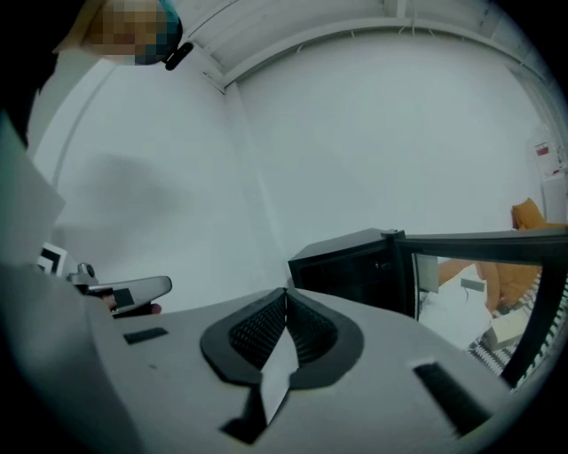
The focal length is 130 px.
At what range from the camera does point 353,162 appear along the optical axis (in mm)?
700

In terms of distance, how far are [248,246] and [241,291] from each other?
0.880ft

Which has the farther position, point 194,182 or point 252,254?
point 252,254

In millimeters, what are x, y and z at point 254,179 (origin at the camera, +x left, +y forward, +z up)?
(218, 875, 317)

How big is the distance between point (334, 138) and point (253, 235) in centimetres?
81.7

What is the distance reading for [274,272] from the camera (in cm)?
83.8

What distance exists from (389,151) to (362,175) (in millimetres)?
237

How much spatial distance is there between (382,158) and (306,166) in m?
0.462

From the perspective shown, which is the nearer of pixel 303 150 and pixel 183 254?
pixel 183 254

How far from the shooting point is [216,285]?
557 mm

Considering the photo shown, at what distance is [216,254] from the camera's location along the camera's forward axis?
615mm

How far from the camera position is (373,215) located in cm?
68.4

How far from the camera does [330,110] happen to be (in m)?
0.716

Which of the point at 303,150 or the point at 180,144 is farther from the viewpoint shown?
the point at 303,150

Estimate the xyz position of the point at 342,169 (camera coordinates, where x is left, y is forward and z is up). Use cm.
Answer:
(-33.1, 72.5, 33.2)

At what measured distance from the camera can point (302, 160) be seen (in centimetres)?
80.0

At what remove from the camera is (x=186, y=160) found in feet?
1.904

